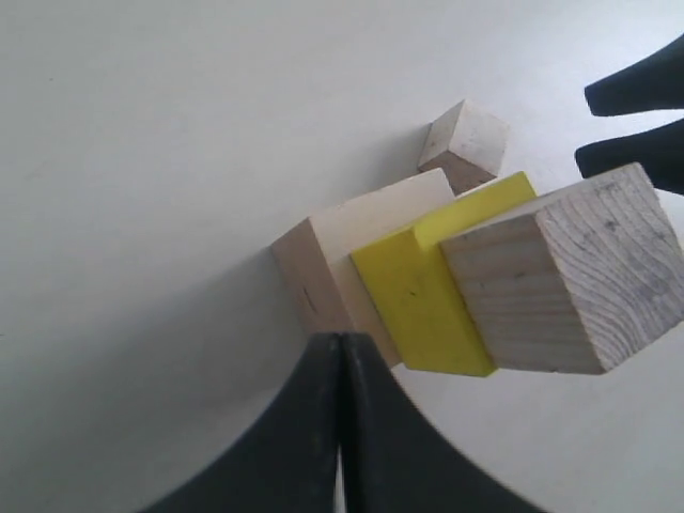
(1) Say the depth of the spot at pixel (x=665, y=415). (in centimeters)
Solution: I'd say 39.3 cm.
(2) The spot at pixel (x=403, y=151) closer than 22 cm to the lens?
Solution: no
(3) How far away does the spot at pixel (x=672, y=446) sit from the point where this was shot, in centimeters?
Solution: The depth is 39.0 cm.
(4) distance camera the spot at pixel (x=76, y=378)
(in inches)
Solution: Depth: 10.5 in.
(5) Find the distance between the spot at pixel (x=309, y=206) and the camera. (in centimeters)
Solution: Somewhere near 32.8 cm.
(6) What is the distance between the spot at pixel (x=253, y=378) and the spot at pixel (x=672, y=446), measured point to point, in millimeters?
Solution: Best guess: 317 mm.
